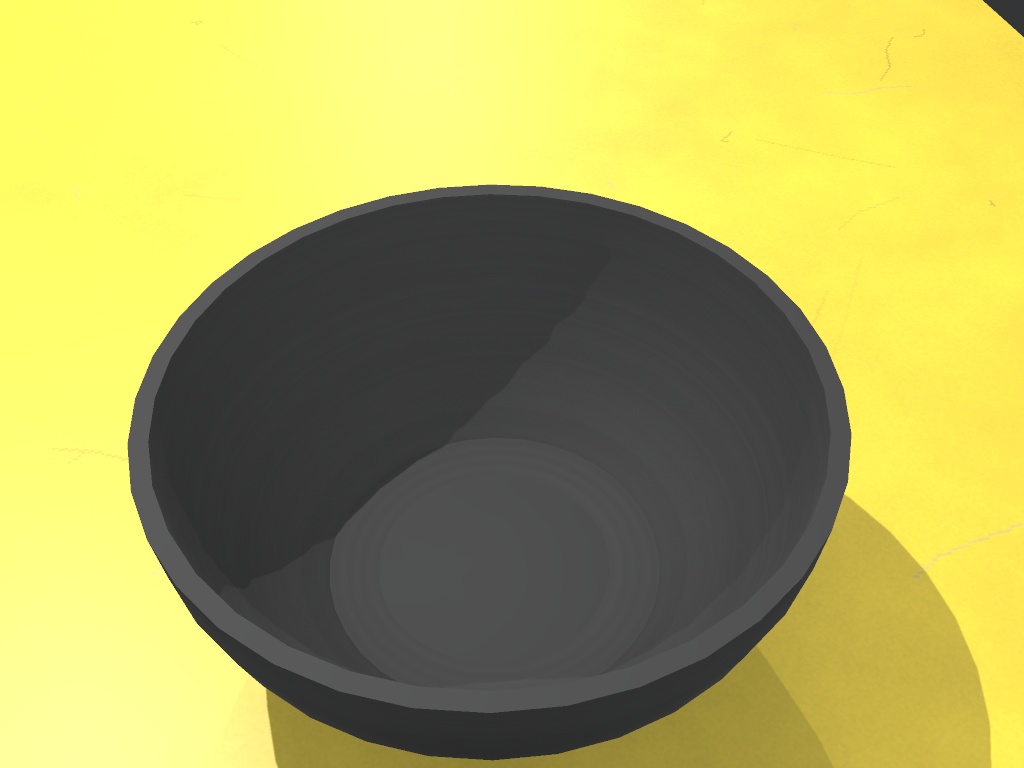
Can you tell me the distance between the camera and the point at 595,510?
0.222 metres

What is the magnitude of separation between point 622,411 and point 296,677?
0.096 m

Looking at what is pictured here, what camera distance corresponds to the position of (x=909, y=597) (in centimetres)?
21.3

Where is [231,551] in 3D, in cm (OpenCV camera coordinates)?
(-4.6, 2.7, 19.5)

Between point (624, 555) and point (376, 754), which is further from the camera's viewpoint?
point (624, 555)

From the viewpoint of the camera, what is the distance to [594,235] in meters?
0.221

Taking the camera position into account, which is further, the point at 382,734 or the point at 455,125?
the point at 455,125

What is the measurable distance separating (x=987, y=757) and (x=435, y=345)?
12.0 cm

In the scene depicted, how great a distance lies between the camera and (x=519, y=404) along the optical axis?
0.234 m

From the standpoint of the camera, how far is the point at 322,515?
0.217 metres

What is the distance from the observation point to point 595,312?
0.747 feet

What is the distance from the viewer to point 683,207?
0.294 meters

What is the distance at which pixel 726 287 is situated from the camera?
208 mm

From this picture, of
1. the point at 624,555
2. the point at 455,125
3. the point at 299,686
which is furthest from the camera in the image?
the point at 455,125

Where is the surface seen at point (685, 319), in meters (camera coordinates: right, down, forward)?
(0.031, -0.012, 0.218)

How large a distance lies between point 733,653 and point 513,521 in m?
0.070

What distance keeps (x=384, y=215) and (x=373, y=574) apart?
0.211 ft

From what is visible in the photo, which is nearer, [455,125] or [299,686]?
[299,686]

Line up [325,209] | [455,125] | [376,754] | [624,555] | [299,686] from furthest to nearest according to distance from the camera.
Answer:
[455,125] → [325,209] → [624,555] → [376,754] → [299,686]

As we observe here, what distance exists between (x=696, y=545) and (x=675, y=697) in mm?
55

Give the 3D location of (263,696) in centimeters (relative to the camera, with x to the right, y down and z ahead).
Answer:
(-4.1, 5.2, 20.0)

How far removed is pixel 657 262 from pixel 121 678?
0.386ft

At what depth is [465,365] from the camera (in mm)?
233
